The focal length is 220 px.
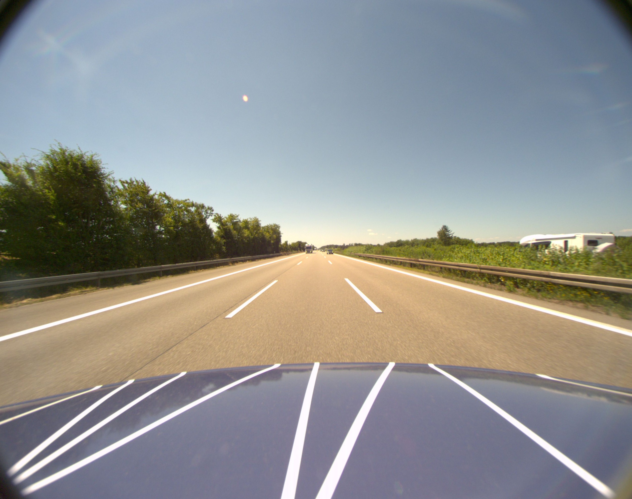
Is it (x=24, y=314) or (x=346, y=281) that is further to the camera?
(x=346, y=281)

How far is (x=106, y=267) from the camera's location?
13.0 meters

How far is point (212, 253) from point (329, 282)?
66.3ft

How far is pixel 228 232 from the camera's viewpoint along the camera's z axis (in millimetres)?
31055

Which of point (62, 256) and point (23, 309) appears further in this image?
point (62, 256)

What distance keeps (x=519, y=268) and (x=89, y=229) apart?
2039 centimetres

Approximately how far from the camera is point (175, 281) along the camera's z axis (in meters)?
13.3

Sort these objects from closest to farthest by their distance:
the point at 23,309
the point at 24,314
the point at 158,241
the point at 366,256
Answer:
the point at 24,314 → the point at 23,309 → the point at 158,241 → the point at 366,256

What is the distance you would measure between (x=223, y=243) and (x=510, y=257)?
28.5 meters

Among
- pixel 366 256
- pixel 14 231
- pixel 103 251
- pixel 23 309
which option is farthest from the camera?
pixel 366 256

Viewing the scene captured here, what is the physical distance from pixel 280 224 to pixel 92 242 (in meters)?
56.1

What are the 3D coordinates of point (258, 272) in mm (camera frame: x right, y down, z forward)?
(-4498, 1544, 16941)

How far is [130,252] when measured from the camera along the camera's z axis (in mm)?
14725

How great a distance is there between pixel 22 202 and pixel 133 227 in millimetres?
6372

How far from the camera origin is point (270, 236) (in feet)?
189

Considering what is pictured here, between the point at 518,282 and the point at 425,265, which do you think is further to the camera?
the point at 425,265

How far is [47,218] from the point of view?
10.2 meters

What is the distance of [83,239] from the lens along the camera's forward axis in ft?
40.2

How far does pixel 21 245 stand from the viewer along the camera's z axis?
31.6 ft

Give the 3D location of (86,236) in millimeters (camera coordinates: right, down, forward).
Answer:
(-12950, -851, 12476)

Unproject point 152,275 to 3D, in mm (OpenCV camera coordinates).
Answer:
(-11877, 1661, 15972)

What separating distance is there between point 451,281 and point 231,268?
1865cm

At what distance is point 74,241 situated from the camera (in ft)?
37.9
